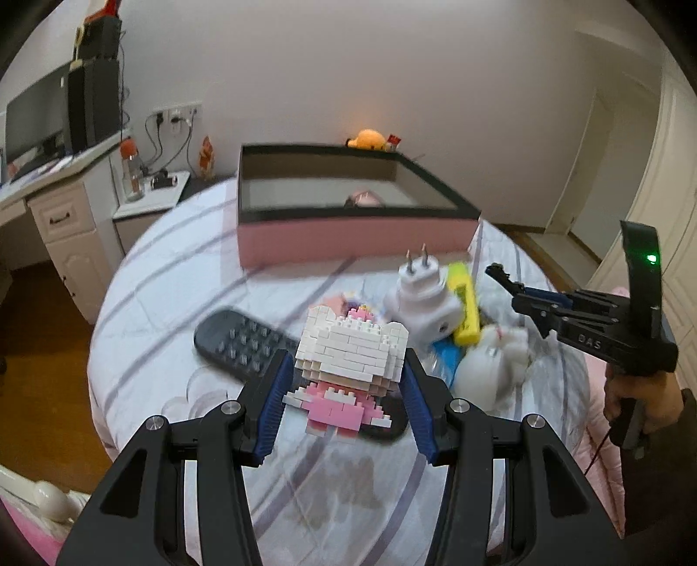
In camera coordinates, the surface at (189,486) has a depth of 9.9 centimeters.
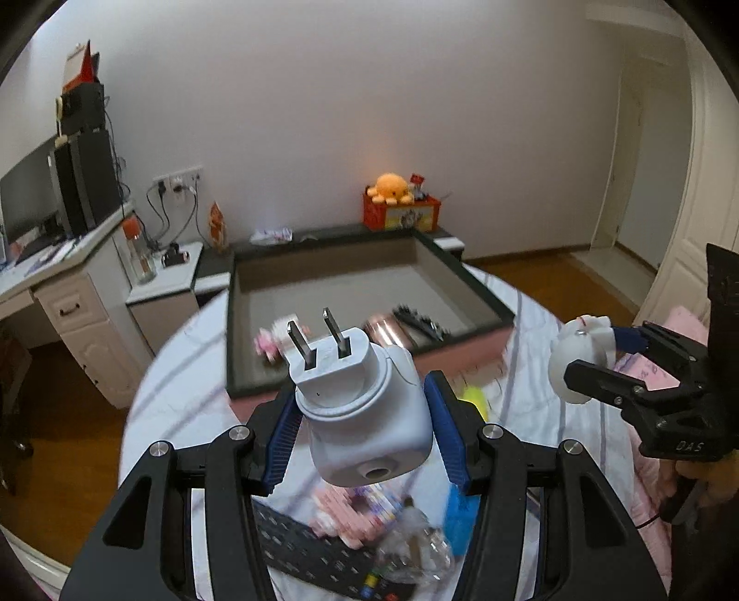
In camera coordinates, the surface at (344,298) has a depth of 37.3 centimeters.
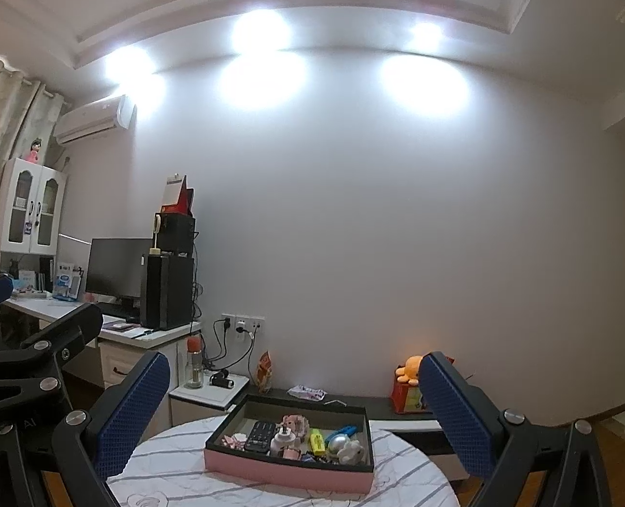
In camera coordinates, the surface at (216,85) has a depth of 173.7 centimeters.
